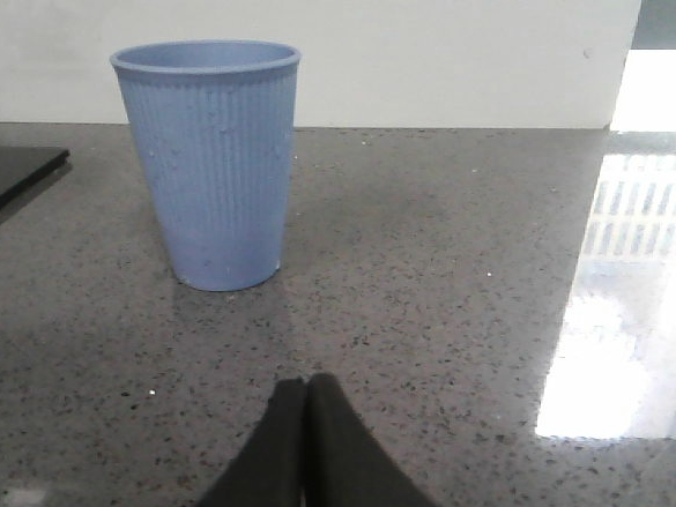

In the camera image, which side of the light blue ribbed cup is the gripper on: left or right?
Right.
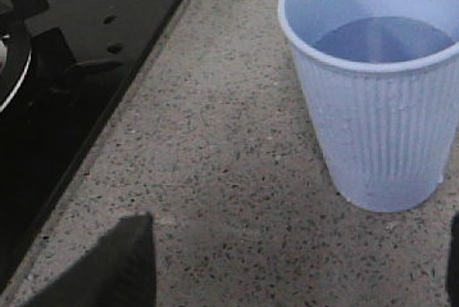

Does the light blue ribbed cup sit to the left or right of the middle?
Right.
